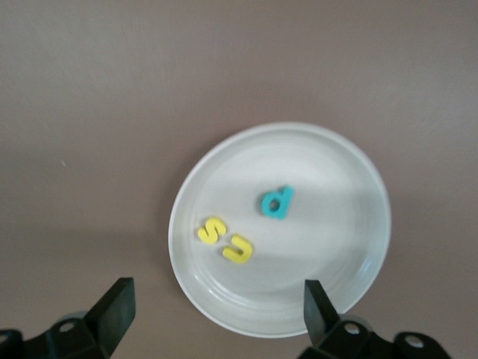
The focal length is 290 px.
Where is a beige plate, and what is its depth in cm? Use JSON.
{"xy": [328, 224], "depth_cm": 27.6}
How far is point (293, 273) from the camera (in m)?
0.284
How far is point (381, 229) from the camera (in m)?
0.265
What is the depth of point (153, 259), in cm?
27.3
